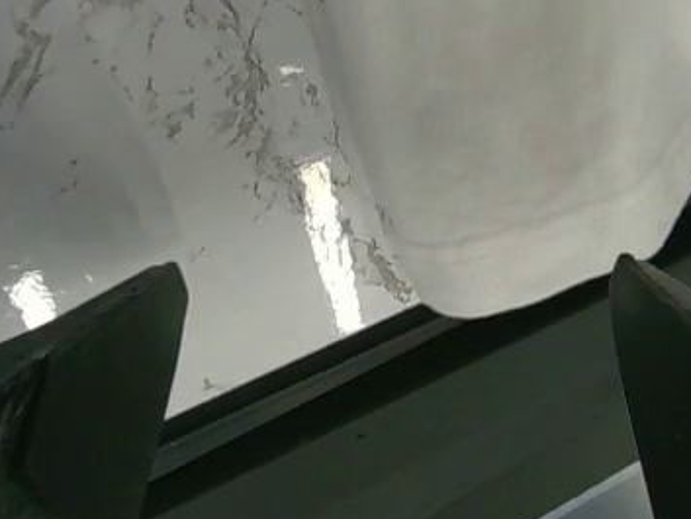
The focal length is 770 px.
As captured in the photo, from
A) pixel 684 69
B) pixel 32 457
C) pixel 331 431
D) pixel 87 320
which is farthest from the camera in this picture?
pixel 331 431

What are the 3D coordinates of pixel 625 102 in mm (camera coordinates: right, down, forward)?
(72, -40, 191)

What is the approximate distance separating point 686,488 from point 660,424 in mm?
13

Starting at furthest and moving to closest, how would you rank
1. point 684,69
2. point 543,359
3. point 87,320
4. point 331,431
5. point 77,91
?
point 543,359, point 331,431, point 684,69, point 77,91, point 87,320

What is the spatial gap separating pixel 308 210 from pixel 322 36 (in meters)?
0.042

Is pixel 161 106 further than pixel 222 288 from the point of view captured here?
No

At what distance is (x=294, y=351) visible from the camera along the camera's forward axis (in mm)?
200

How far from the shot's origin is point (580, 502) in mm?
327

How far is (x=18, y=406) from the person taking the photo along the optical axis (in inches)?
3.58

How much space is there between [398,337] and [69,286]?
9.3 cm

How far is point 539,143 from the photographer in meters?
0.188

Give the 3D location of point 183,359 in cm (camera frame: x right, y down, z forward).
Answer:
(-3.8, 2.3, 18.6)

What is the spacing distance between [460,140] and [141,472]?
0.099m

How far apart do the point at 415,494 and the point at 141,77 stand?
0.178 metres

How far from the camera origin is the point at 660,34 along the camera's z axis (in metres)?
0.184

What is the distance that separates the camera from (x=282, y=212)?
0.559 feet

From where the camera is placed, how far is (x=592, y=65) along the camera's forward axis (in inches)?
7.12

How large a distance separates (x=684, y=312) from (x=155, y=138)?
0.098 metres

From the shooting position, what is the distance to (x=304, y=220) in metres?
0.175

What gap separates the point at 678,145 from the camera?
0.685 feet

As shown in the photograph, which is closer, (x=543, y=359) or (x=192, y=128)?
(x=192, y=128)

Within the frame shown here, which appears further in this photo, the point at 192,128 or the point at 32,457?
the point at 192,128

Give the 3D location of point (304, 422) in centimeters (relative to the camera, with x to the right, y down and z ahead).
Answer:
(-1.1, 4.5, 22.1)
